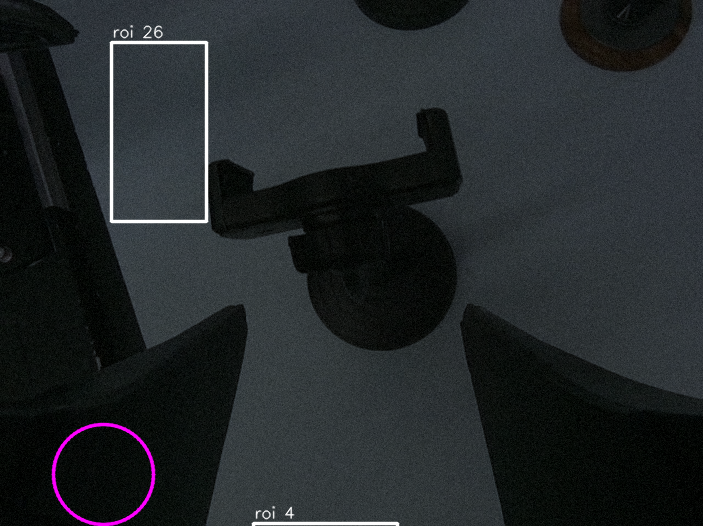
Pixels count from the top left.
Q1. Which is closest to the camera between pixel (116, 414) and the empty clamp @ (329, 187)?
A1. Pixel (116, 414) is nearer.

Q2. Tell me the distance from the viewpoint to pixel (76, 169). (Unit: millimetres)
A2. I'd say 387 millimetres.

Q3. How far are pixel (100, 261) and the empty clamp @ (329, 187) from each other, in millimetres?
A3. 332 millimetres or so.

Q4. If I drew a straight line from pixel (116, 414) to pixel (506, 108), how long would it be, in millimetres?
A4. 344 millimetres

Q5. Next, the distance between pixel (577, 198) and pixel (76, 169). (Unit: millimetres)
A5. 427 millimetres

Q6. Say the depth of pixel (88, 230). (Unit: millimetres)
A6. That's 377 millimetres.

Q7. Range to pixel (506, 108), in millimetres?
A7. 337 millimetres from the camera.

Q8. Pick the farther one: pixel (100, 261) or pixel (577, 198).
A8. The more distant is pixel (100, 261).

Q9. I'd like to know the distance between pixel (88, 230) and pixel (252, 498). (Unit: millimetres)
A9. The distance is about 267 millimetres.

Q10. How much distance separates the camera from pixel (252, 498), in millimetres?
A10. It's about 323 millimetres away.

